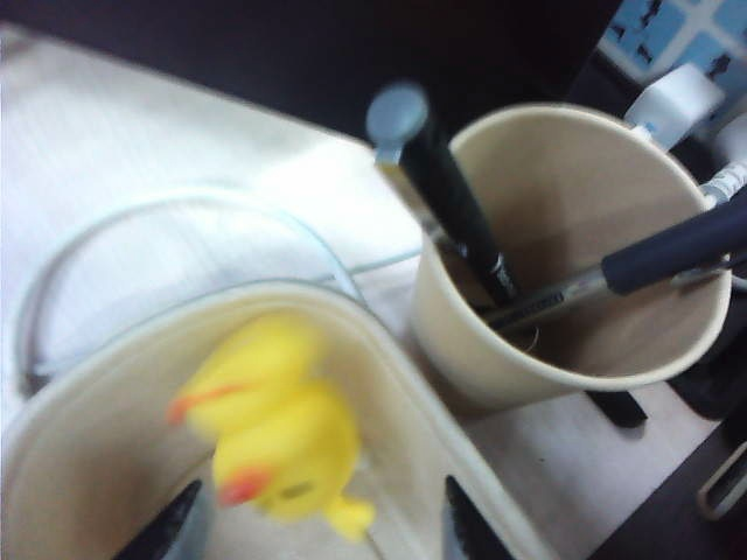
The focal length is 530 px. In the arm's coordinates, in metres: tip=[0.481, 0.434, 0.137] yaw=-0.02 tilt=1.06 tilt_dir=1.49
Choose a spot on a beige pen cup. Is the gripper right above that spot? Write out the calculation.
Beige pen cup: at (560, 250)
Where the gripper would land: (321, 516)
Error right in the image ~ 0.067 m
Error up in the image ~ 0.075 m
Image right, in the arm's axes = (cos(yaw), sin(yaw)) = (cos(-0.02), sin(-0.02)) = (1.000, -0.020)
Image up, in the arm's axes = (-sin(yaw), cos(yaw)) = (0.020, 1.000)
Move = error right * image right + error up * image up = 0.067 * (1.000, -0.020) + 0.075 * (0.020, 1.000) = (0.069, 0.074) m
Target = tip + move = (0.481, 0.434) + (0.069, 0.074) = (0.550, 0.508) m
Length of the move = sqrt(0.069**2 + 0.074**2) = 0.101 m
Lined up (within 0.02 m)? 0.101 >= 0.02, so no
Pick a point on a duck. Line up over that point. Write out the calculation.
Duck: at (274, 426)
Where the gripper would land: (321, 516)
Error right in the image ~ -0.015 m
Error up in the image ~ 0.022 m
Image right, in the arm's axes = (cos(yaw), sin(yaw)) = (cos(-0.02), sin(-0.02)) = (1.000, -0.020)
Image up, in the arm's axes = (-sin(yaw), cos(yaw)) = (0.020, 1.000)
Move = error right * image right + error up * image up = -0.015 * (1.000, -0.020) + 0.022 * (0.020, 1.000) = (-0.015, 0.022) m
Target = tip + move = (0.481, 0.434) + (-0.015, 0.022) = (0.466, 0.456) m
Length of the move = sqrt((-0.015)**2 + 0.022**2) = 0.027 m
Lined up before the move (within 0.02 m)? 0.027 >= 0.02, so no
